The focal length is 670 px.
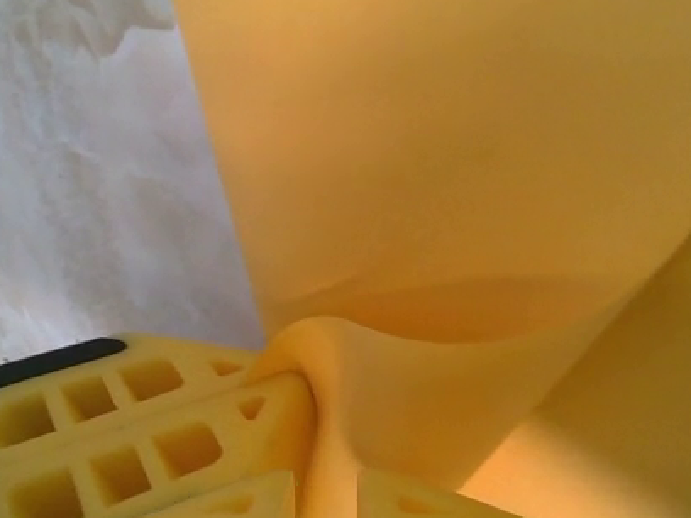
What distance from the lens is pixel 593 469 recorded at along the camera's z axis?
9.6 cm

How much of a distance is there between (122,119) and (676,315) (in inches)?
4.96

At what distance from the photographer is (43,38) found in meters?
0.171

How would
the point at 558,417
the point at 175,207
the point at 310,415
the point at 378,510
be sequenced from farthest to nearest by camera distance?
the point at 175,207 > the point at 310,415 > the point at 558,417 > the point at 378,510

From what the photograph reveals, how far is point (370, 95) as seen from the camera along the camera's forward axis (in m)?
0.102

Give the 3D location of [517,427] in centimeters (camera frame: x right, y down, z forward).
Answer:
(2.6, 2.6, 10.3)

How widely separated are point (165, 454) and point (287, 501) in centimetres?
3.6

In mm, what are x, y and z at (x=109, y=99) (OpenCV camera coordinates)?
(-57, -38, 157)

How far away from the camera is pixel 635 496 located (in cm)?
9.2

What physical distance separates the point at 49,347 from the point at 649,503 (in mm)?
215

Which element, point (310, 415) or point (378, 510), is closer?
point (378, 510)

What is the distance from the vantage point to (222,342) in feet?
0.511

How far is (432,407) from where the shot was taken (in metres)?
0.102

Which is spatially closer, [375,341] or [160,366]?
[375,341]

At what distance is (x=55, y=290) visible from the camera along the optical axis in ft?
0.731

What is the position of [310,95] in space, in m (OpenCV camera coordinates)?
(-0.006, -0.027, 0.111)

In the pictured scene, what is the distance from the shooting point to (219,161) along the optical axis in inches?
5.30

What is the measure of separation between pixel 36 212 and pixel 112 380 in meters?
0.113

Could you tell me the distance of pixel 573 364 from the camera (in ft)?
0.303

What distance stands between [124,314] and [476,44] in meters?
0.138

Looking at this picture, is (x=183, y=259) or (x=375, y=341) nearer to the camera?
(x=375, y=341)

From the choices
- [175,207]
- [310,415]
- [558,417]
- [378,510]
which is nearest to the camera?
[378,510]
